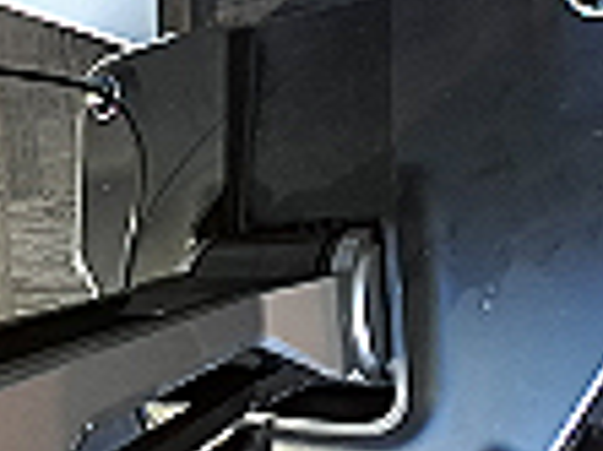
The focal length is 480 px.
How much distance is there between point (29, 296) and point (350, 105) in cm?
96.3

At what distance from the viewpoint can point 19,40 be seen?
105.6cm

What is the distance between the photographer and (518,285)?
0.374 m

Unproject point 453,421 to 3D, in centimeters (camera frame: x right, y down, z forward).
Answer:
(12.8, 16.4, 38.7)

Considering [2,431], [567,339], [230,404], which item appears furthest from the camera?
[567,339]

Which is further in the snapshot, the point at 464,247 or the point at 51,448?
the point at 464,247

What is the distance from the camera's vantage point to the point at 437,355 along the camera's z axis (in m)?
0.398

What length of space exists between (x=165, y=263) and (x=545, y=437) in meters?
0.415

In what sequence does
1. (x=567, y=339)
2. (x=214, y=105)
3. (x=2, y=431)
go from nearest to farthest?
(x=2, y=431)
(x=567, y=339)
(x=214, y=105)

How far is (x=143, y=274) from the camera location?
1.865ft

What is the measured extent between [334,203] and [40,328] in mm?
288

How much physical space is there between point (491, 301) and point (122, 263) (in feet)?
1.389

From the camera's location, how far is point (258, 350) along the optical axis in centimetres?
30.6

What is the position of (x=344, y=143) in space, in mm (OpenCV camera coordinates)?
(46, -85, 489)

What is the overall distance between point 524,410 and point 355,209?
232 millimetres

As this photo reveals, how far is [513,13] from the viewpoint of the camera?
38.8cm

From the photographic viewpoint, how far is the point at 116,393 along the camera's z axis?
199 millimetres

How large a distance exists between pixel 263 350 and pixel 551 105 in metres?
0.297

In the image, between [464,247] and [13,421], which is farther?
[464,247]

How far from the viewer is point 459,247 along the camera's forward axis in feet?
1.305

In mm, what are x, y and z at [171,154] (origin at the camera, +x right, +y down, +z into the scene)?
(-148, -82, 561)

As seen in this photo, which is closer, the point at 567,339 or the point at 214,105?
the point at 567,339

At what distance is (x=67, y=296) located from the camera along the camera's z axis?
1071mm
